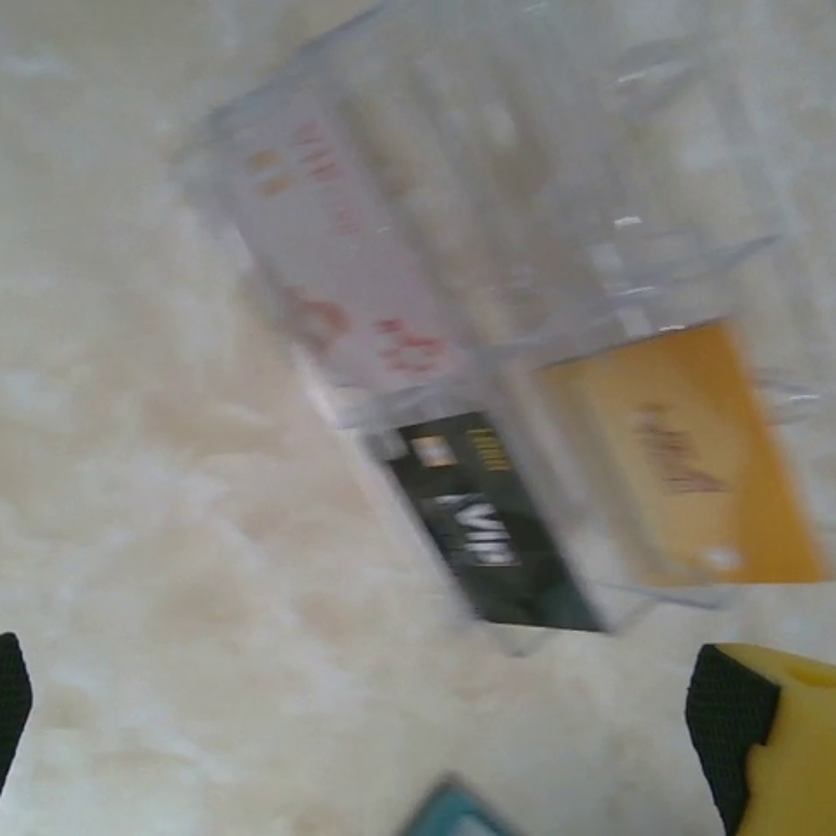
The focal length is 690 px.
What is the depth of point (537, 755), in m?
0.280
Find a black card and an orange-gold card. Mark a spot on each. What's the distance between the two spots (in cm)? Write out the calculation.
Black card: pixel (462, 486), depth ≈ 22.1 cm
Orange-gold card: pixel (671, 413), depth ≈ 19.1 cm
Gap in the image plane ≈ 5.9 cm
Depth gap = 22.1 - 19.1 = 3.0 cm
Straight-line distance = √(gap in the image plane² + depth gap²) = √(5.9² + 3.0²) = 6.6 cm
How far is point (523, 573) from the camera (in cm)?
22.6
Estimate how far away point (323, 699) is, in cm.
24.1
